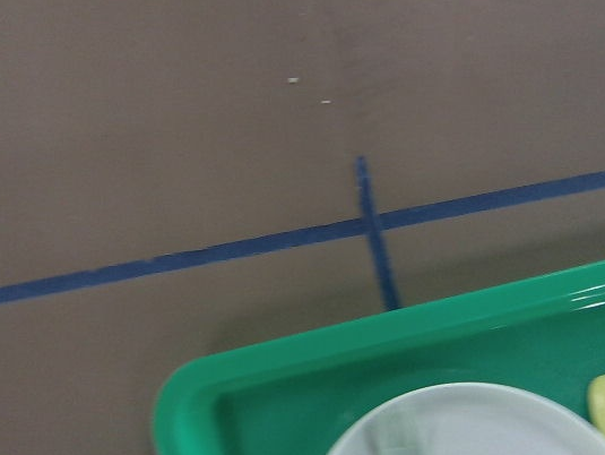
The surface at x=550, y=288 or the surface at x=188, y=49: which one is farther away from the camera?
The surface at x=188, y=49
How far is the surface at x=77, y=388 from where the picture was taken?
30.7 cm
What's the depth to the surface at x=539, y=31?
31.1 cm
